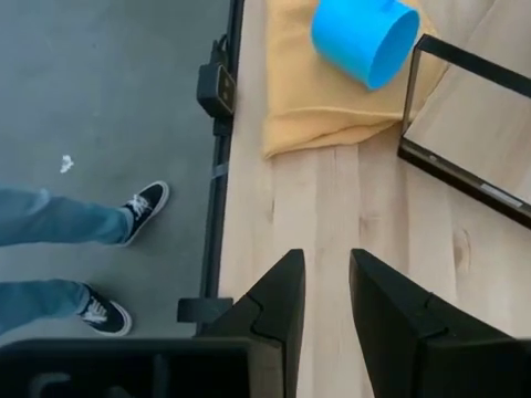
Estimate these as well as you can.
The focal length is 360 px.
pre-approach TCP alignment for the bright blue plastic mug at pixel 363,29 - right: 5.3 centimetres, up: 9.1 centimetres
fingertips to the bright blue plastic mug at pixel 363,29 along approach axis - 28.4 centimetres
